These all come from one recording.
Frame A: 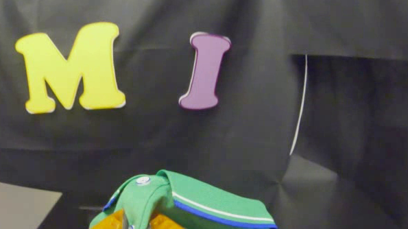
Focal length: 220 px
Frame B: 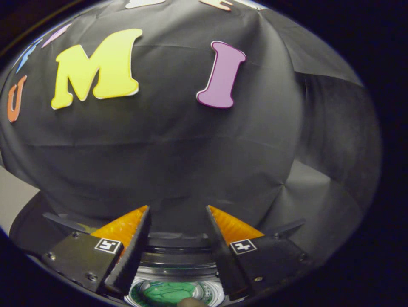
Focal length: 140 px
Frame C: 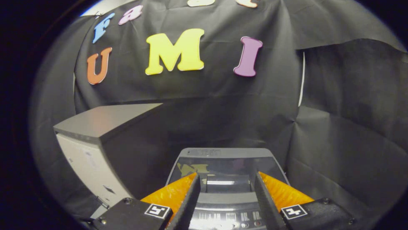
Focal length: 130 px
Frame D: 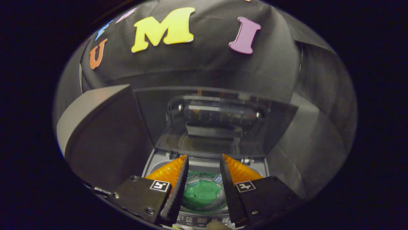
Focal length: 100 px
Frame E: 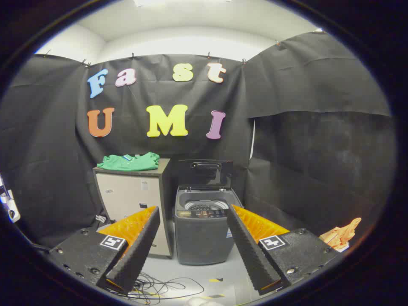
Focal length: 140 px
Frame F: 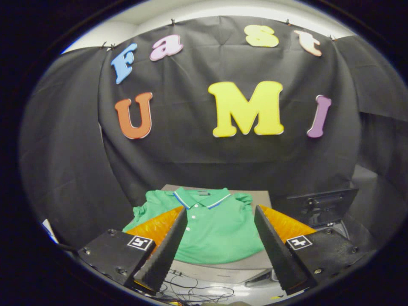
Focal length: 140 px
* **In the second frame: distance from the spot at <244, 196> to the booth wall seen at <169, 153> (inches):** 14.7
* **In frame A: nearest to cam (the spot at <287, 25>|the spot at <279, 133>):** spot at <287, 25>
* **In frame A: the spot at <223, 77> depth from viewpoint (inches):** 28.0
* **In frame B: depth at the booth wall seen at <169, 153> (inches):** 17.2
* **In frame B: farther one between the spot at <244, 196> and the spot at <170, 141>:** spot at <244, 196>
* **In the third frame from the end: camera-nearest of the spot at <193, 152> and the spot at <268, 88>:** spot at <193, 152>
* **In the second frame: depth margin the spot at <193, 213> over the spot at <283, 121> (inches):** 5.2
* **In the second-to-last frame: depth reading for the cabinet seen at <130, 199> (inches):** 23.2
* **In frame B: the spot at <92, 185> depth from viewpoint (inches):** 16.1
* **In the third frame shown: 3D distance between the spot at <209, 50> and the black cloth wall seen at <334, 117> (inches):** 30.5
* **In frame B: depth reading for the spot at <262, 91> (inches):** 15.4
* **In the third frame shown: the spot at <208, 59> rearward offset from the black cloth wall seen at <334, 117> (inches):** 11.1
